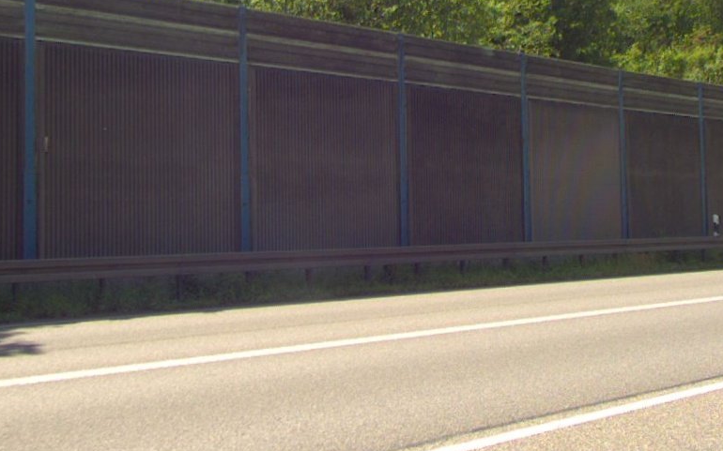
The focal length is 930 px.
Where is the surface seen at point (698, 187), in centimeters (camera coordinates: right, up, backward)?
(942, 102, -2688)

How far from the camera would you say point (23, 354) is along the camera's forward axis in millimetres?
9092

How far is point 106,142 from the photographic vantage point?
1476cm

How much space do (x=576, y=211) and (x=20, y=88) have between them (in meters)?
14.0

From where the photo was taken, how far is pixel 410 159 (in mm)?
19500

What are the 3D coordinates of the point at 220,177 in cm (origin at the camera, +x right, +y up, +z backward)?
(-249, 80, -1620)

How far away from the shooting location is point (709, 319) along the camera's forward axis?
12.6 m

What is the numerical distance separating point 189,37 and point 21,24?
9.85 ft

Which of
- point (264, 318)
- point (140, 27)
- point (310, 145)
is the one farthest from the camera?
point (310, 145)

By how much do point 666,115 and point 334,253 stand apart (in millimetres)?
13389

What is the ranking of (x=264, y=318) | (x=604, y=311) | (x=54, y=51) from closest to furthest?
(x=264, y=318)
(x=604, y=311)
(x=54, y=51)

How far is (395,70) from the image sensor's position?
63.3 feet

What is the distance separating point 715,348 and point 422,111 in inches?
412

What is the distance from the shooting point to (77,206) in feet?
47.3

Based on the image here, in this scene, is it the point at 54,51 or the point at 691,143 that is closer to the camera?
the point at 54,51

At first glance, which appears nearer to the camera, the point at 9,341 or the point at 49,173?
the point at 9,341

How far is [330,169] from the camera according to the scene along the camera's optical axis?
1798cm

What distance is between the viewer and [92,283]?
1385 centimetres

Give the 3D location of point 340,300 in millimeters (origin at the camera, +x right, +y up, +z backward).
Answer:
(-346, -1128, -14709)

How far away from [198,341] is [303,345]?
3.86 feet

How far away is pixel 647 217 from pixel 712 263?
85.2 inches

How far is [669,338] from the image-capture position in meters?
10.7

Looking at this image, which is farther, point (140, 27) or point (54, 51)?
point (140, 27)
